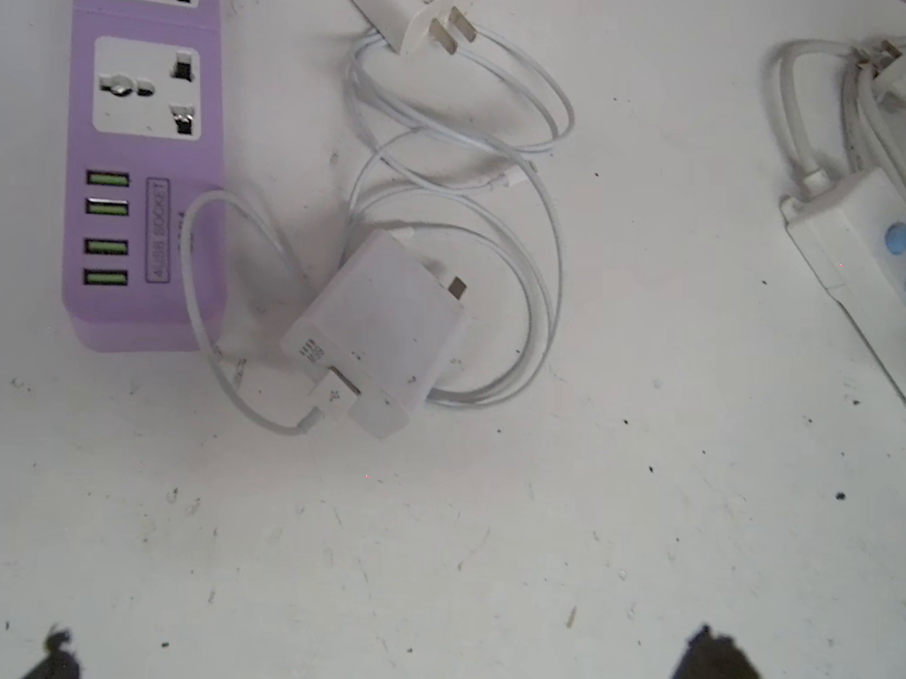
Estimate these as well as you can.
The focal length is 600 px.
Was the camera aimed too far right to have the white power strip at x=856, y=232 centred?
=> No
The white power strip at x=856, y=232 is not as close as the plug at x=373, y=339 to which side edge of the photo, left or right?
=> Left
If the wrist camera were rolled a half turn about its viewing axis before the shot, which side of the purple power strip at x=143, y=162 would the plug appear on, left or right?
=> Left
If this image were displayed normally, would the purple power strip at x=143, y=162 show up on the left or right half?
=> Left
